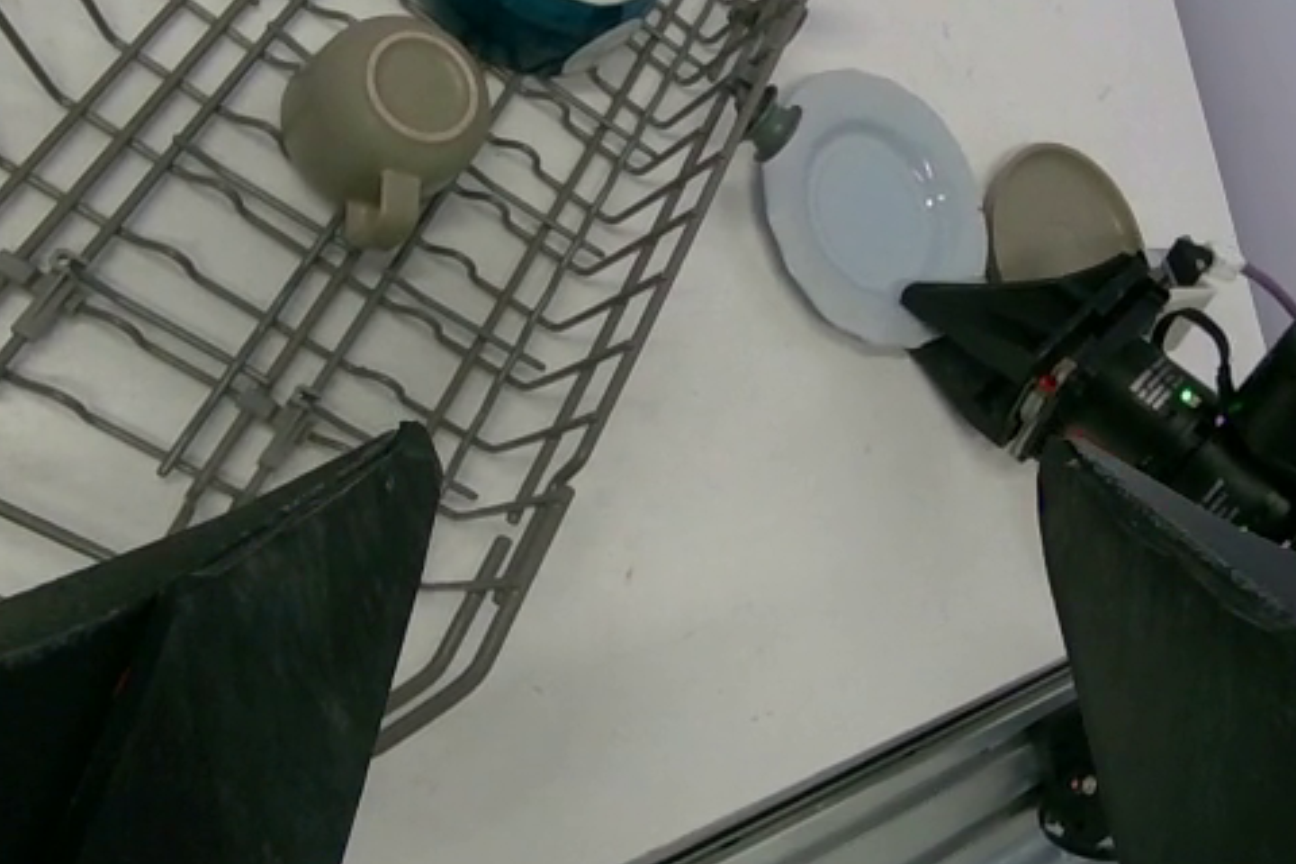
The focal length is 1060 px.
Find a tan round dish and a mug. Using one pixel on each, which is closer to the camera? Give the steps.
Tan round dish: pixel (1059, 214), depth ~ 65.9 cm
Mug: pixel (387, 112), depth ~ 35.7 cm
Compare the depths: 35.7 < 65.9
Closer to the camera: mug
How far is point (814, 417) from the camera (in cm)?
51.9
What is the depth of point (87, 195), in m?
0.35
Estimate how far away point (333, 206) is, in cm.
39.9
